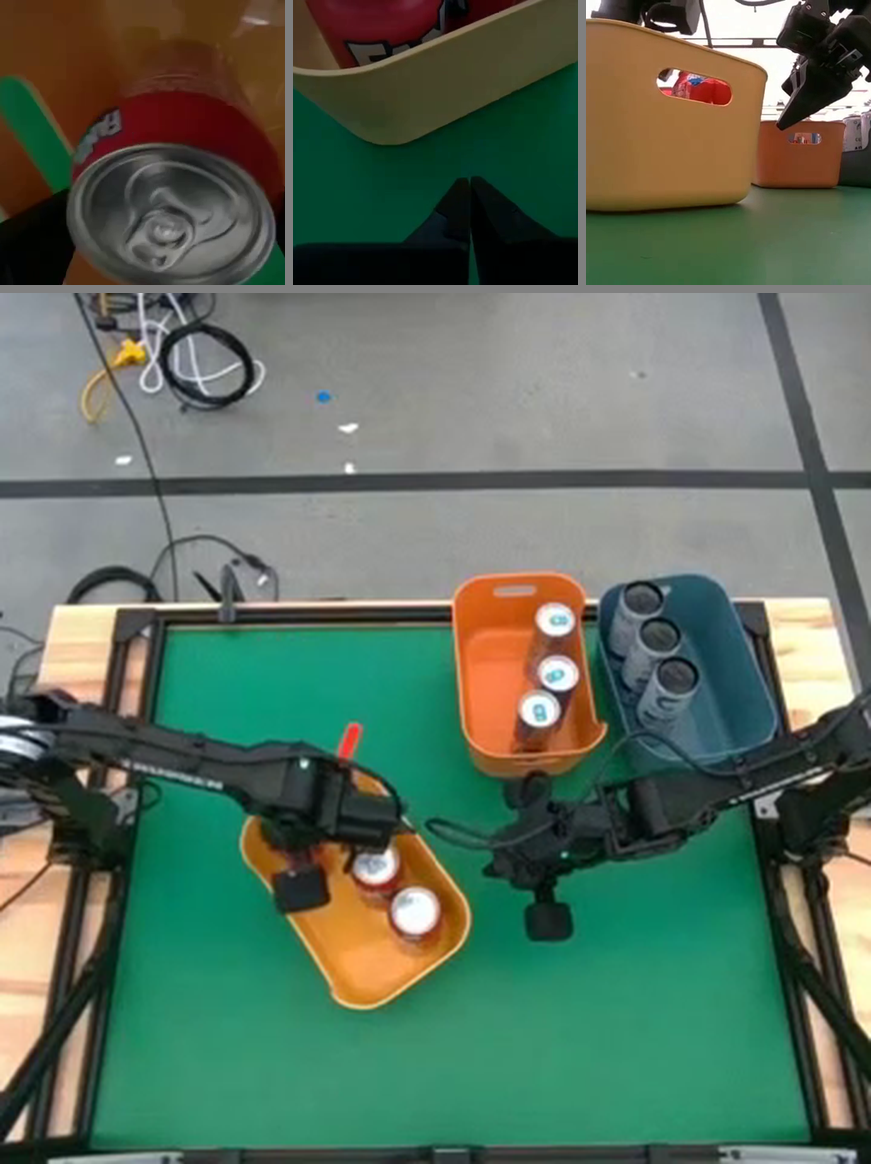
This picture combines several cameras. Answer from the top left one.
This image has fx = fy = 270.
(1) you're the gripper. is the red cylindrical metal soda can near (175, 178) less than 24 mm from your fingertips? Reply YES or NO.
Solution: NO
